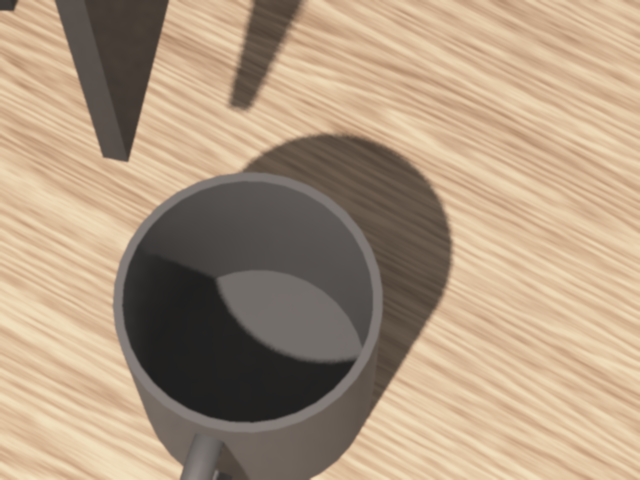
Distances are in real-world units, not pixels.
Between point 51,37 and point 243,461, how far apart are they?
0.201 m

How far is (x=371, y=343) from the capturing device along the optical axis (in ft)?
2.006

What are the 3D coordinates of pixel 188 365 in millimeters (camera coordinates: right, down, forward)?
(-48, 46, 712)

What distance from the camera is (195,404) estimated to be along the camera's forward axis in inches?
27.87

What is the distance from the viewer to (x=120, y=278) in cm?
61.8

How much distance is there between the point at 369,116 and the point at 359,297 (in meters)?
0.100

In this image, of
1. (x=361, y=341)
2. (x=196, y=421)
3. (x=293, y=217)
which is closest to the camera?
(x=196, y=421)

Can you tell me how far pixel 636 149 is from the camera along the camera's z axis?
2.433 ft

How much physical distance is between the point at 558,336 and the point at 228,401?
12.3cm

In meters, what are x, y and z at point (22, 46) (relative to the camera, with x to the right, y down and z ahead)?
(-0.114, -0.074, 0.754)

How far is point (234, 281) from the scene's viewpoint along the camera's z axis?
2.368ft

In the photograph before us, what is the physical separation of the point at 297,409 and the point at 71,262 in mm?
101

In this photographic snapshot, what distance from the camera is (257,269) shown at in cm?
72.2

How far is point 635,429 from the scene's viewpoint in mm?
709

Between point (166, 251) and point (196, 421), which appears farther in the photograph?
point (166, 251)

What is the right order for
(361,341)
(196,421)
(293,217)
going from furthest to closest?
(361,341) > (293,217) > (196,421)

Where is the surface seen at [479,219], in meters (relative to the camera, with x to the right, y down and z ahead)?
(0.060, -0.008, 0.733)

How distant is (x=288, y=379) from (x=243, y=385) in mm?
16

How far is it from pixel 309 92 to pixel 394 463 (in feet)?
0.481

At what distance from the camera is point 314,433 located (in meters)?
0.632

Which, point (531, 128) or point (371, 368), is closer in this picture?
point (371, 368)

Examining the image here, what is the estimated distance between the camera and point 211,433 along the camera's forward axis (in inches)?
24.09

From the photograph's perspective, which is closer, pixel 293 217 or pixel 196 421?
pixel 196 421
